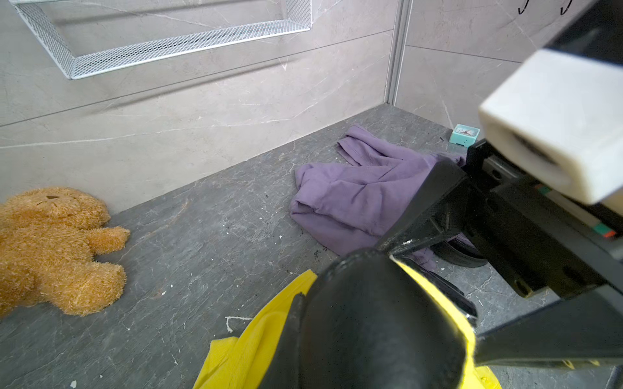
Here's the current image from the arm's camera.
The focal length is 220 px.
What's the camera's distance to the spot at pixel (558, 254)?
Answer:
I'd say 9.4 cm.
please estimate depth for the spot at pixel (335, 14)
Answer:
Depth: 61.7 cm.
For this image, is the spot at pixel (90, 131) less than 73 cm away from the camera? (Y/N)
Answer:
Y
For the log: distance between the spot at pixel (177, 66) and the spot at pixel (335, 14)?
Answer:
It's about 44.2 cm.
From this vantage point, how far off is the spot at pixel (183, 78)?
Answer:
It's about 48.9 cm away.
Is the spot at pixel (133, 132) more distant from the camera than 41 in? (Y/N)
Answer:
N
